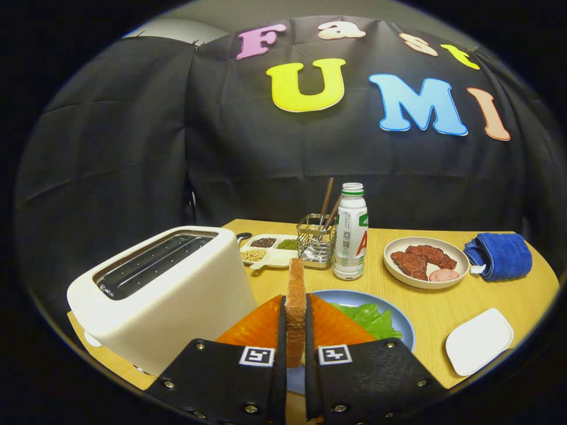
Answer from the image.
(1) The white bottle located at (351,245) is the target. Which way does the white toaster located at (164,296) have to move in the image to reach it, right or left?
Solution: right
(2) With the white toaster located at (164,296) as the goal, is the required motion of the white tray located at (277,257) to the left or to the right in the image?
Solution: left
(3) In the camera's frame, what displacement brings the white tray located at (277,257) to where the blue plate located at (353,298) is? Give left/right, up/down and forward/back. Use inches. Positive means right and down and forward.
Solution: 5.3, 1.7, -6.3
